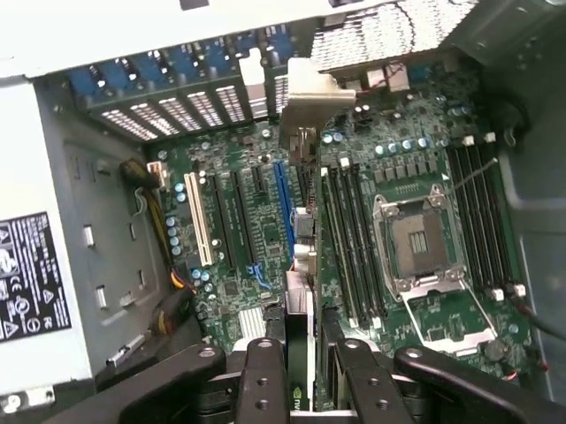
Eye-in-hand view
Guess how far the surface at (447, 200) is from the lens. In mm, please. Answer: 331
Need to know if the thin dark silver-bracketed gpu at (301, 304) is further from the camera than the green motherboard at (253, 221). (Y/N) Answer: N
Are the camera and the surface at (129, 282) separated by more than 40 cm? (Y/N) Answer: N
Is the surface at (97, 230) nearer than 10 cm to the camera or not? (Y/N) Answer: N
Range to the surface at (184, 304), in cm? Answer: 28
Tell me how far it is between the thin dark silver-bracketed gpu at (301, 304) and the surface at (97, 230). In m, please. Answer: 0.15
